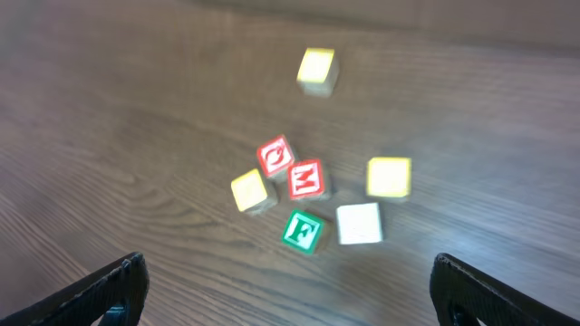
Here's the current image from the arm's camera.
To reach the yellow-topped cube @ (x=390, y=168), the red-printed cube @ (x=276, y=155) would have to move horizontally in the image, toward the right.
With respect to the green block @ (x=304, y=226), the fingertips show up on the left side of the frame.
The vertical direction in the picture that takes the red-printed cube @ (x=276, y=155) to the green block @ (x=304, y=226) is down.
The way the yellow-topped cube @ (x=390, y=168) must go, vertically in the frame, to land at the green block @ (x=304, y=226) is down.
